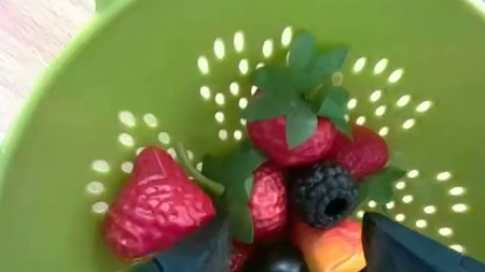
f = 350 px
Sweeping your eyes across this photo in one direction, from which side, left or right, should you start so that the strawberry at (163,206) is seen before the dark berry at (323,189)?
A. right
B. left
B
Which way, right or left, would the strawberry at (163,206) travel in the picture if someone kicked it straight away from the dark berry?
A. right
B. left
B
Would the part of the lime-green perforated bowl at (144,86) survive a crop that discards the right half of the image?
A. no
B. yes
B
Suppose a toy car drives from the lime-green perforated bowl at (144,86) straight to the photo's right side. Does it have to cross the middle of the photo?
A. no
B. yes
B
